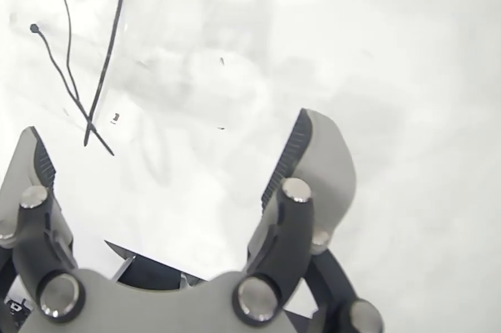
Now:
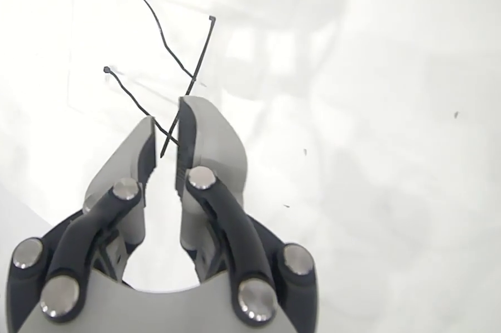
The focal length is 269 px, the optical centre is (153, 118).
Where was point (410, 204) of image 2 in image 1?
[350, 95]
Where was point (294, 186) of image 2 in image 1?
[221, 105]
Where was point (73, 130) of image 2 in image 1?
out of view
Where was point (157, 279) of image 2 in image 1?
[126, 231]
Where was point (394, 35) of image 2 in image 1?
out of view
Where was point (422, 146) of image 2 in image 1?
[350, 20]
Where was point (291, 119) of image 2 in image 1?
[194, 25]
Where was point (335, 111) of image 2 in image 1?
[239, 1]
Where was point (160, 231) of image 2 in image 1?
[111, 186]
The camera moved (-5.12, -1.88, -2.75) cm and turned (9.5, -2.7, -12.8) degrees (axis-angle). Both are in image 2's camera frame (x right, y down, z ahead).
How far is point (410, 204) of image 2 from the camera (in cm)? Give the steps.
Same point in image 1: (350, 95)
Lens distortion: too large to triangulate
Estimated depth ≈ 15.2 cm
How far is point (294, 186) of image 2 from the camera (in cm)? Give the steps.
Same point in image 1: (221, 105)
Lens distortion: small
With the camera's turn undone = (221, 105) rotated by (-9.5, 2.7, 12.8) degrees = (232, 167)
Shift in x = 232 - 294 = -62 px
Pixels from centre = 232 - 153 = 79 px
Depth = (focal length × move right - pixels from centre × move ahead) / shift = (269 × (-5.12) - 79 × (-2.75)) / (-62) = (-1377.28 - (-217.25)) / (-62) = -1160.03 / (-62) = 18.7 cm
